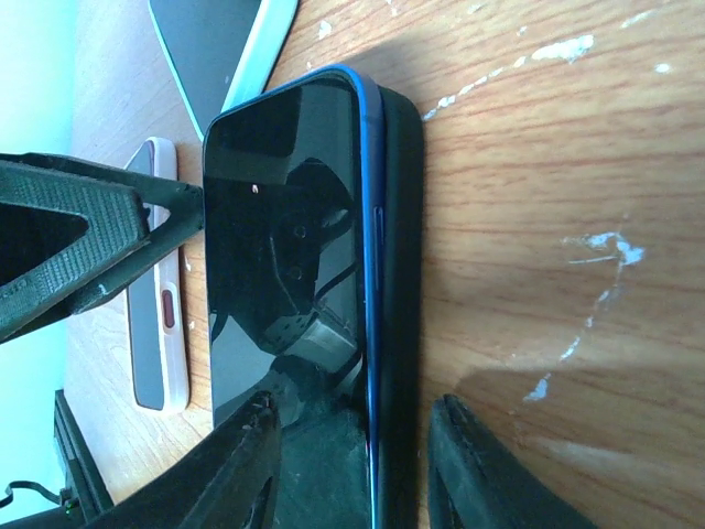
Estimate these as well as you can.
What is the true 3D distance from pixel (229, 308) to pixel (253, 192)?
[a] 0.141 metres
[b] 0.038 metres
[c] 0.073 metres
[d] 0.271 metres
b
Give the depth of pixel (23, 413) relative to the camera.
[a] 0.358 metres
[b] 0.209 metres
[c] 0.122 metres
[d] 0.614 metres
d
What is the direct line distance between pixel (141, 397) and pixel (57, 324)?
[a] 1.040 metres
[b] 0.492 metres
b
